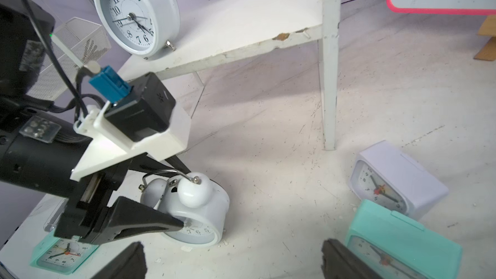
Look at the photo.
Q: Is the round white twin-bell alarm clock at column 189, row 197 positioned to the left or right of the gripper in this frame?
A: left
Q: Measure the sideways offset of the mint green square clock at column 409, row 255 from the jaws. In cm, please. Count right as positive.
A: 12.3
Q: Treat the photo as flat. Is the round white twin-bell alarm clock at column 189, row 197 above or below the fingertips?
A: above
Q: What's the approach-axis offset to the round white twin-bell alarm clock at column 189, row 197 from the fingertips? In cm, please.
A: 7.9
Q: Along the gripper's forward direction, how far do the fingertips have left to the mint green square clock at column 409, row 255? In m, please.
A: 0.022
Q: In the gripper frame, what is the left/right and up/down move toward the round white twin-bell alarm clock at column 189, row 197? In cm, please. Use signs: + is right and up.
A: [-4.3, -3.7]
